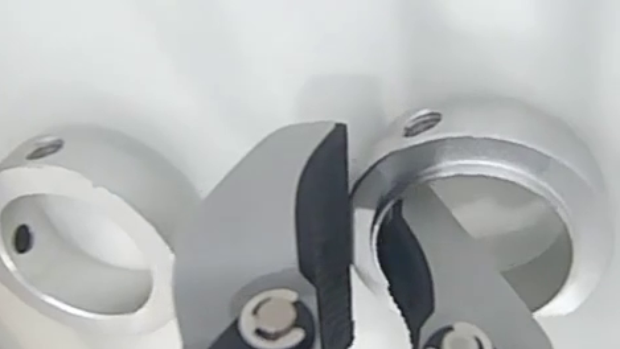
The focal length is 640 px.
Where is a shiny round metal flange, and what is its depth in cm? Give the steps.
Pixel: (509, 167)
Edges: (354, 184), (611, 218)
Size in the image = √((611 - 354)² + (218 - 184)²) = 259 px
True size ≈ 4.7 cm
Depth = focal length · true size / size in the image = 640 · 4.7 / 259 = 11.6 cm
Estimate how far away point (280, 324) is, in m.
0.087
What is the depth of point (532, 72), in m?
0.111
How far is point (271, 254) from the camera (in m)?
0.097
